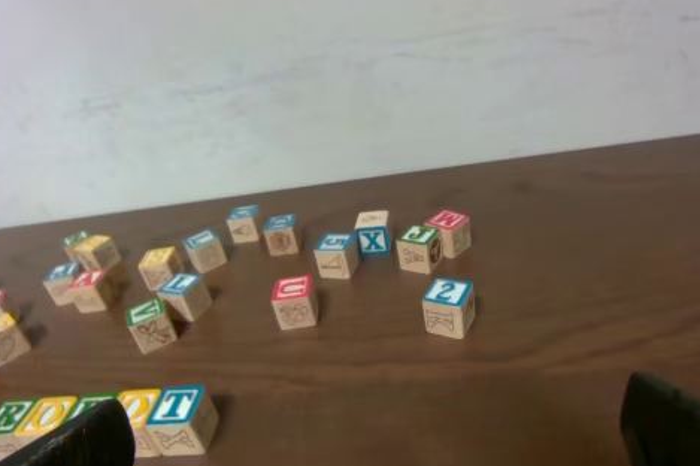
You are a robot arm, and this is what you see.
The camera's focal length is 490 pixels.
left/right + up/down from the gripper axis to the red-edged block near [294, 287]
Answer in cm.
The gripper should go 5.4 cm to the left and 11.3 cm down.

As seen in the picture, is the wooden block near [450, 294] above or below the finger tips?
In the picture, the wooden block near [450, 294] is above the finger tips.

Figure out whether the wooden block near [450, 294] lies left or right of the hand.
Going by the photo, right.

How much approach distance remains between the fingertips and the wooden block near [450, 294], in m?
0.228 m more.

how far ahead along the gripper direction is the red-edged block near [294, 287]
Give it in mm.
267 mm.

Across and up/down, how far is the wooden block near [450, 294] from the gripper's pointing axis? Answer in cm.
The sideways and vertical offset from the gripper's axis to the wooden block near [450, 294] is 6.1 cm to the right and 9.8 cm down.

